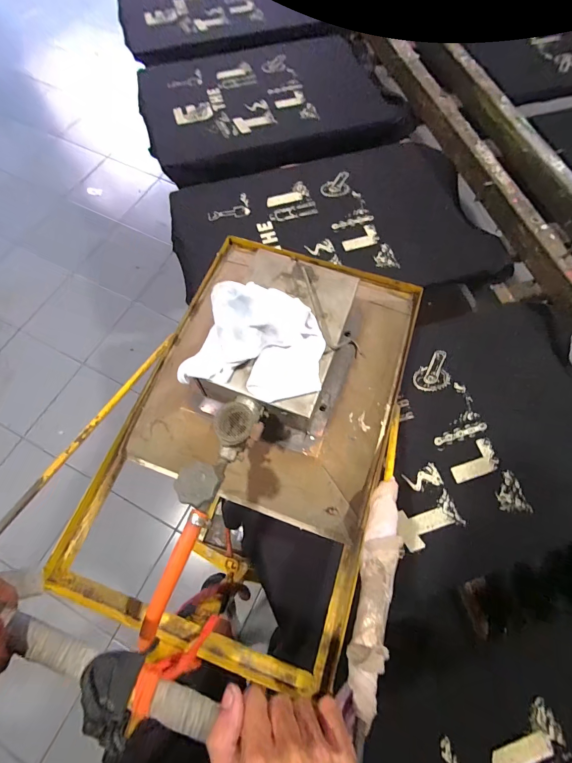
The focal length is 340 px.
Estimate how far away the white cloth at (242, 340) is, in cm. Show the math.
Endpoints: (188, 358), (321, 389)
Physical span ≈ 15.3 cm
Apparent span = √((321 − 188)² + (389 − 358)²) = 137 px
Depth = focal length × physical span ÷ apparent span = 340 × 15.3 ÷ 137 = 38.0 cm
